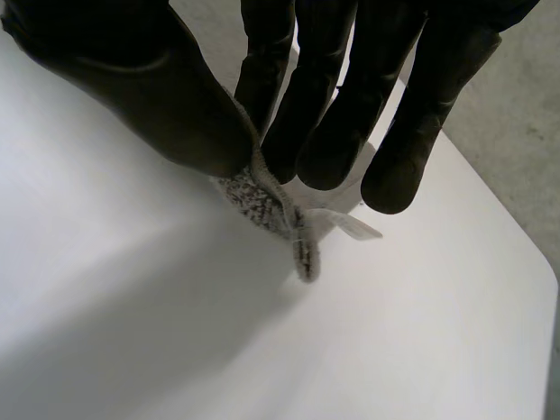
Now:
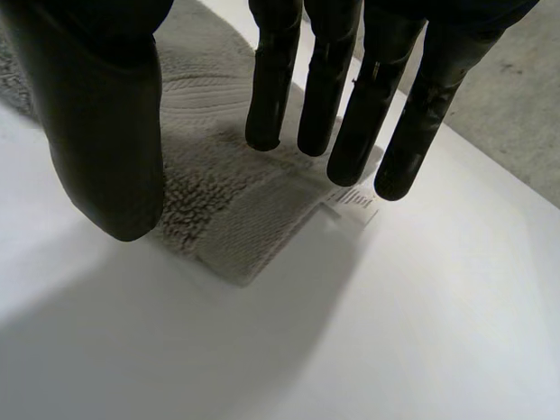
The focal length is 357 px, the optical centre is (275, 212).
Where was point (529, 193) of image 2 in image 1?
[520, 238]
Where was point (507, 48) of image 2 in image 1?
[536, 115]
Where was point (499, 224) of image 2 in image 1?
[470, 263]
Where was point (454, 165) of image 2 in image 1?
[458, 206]
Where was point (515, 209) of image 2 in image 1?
[495, 252]
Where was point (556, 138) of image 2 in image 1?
[557, 199]
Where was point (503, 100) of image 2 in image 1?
[522, 157]
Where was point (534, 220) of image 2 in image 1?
[508, 263]
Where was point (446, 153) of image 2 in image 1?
[455, 195]
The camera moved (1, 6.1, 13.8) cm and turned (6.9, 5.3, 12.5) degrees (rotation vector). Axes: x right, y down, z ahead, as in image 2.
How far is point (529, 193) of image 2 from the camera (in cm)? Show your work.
In image 1: (520, 238)
Lens distortion: small
With the camera's turn undone = (520, 238) rotated by (-6.9, -5.3, -12.5) degrees = (480, 231)
Shift in x = 480 - 529 = -49 px
Pixels from centre = 480 - 275 = 205 px
Depth = (focal length · move right - pixels from centre · move ahead) / shift = (357 · 1 - 205 · 13.8) / (-49) = (357 - 2829) / (-49) = -2472 / (-49) = 50.4 cm
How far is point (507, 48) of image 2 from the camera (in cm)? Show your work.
In image 1: (536, 115)
Lens distortion: small
With the camera's turn undone = (536, 115) rotated by (-6.9, -5.3, -12.5) degrees = (462, 118)
Shift in y = 118 - 48 = 70 px
Pixels from centre = 118 - 212 = -94 px
Depth = (focal length · move down - pixels from centre · move ahead) / shift = (357 · 6.1 - (-94) · 13.8) / 70 = (2177.7 - (-1297.2)) / 70 = 3474.9 / 70 = 49.6 cm
